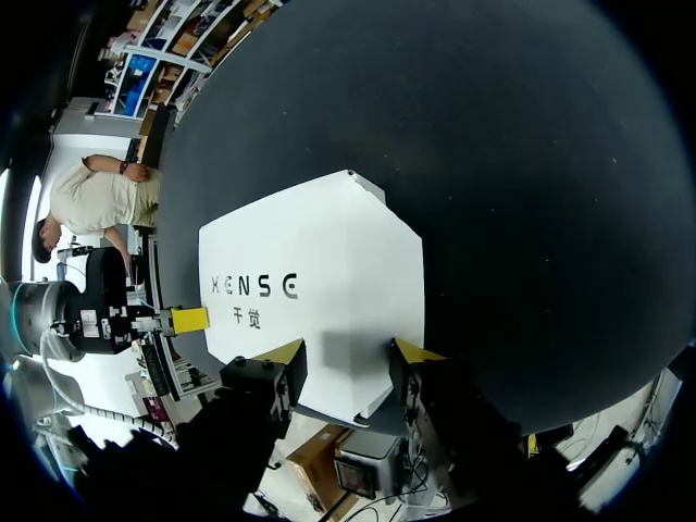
How much farther the point at (206, 178) is than the point at (413, 387) from the camera: 223 mm.
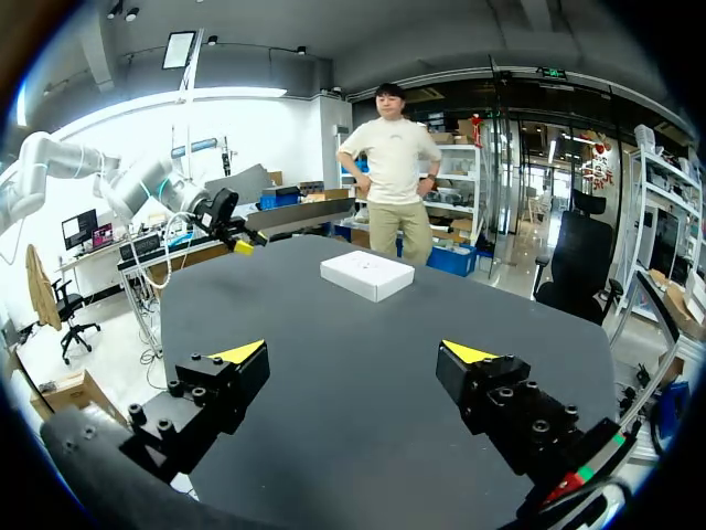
How much farther the box at (366, 275) is than the point at (212, 340) from the camera: 179 mm.
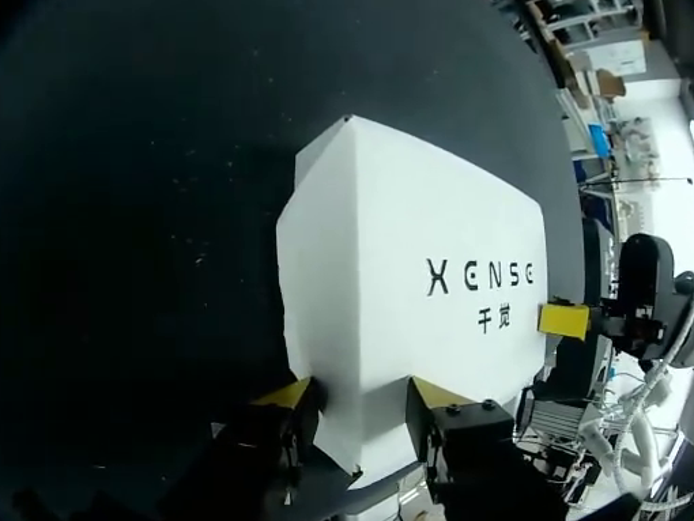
How much farther the point at (579, 245) is than the box at (418, 257) from the camera: 354 mm.
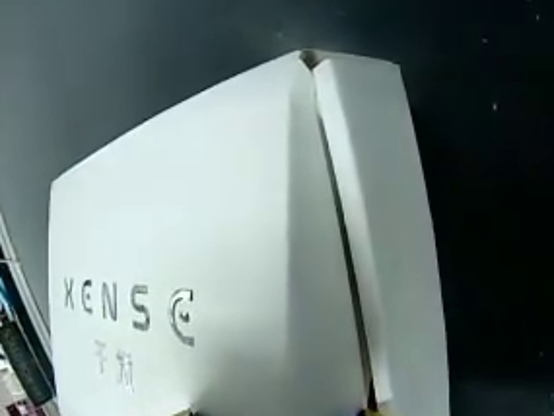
How much farther the point at (201, 78) is than the closed white box at (218, 292) from the camera: 67 mm.
